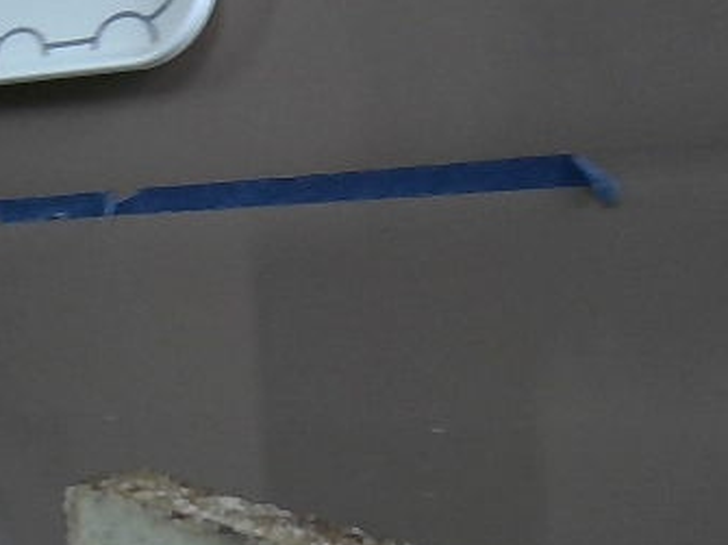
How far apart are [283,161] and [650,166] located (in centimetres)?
12.5

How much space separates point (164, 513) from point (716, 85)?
202 millimetres

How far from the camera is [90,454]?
38.6 cm

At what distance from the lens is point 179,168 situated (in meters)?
0.375

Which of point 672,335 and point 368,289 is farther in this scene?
point 368,289

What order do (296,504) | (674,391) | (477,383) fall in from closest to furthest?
(674,391)
(477,383)
(296,504)

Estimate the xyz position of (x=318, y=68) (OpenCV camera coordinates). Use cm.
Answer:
(-1.6, -7.0, 35.1)

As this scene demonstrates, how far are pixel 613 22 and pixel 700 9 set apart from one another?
2.5 centimetres

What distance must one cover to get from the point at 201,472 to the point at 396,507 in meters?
0.079

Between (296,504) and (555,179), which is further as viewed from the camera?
(296,504)

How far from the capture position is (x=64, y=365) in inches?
15.53

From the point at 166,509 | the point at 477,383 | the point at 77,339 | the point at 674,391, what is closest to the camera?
the point at 166,509

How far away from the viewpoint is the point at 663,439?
292 millimetres

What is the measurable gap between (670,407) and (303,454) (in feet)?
0.407

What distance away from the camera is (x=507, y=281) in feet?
1.036

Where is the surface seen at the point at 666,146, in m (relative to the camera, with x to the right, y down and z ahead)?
(0.087, -0.036, 0.297)

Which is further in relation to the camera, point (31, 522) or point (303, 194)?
point (31, 522)

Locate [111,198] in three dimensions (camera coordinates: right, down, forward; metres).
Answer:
(-0.098, -0.029, 0.388)

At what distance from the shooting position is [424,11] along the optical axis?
334mm

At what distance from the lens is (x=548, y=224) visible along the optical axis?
1.020ft

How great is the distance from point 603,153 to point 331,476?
138mm

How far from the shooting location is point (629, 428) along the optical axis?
29.6 cm

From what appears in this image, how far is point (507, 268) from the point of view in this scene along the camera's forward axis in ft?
1.037
